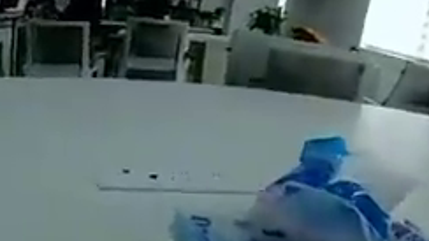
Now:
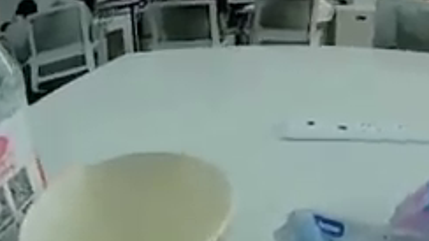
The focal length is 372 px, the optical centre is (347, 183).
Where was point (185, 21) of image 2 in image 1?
[59, 43]
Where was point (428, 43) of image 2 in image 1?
[281, 80]
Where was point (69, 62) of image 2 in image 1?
out of view
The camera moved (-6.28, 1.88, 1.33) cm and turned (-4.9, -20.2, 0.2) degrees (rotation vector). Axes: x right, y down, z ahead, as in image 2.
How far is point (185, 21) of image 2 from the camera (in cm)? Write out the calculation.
Same point in image 1: (59, 43)
Lens distortion: too large to triangulate
Depth by eye: about 200.7 cm
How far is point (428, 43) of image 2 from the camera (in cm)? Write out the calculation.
Same point in image 1: (281, 80)
Lens distortion: too large to triangulate
Depth by eye: about 102.8 cm
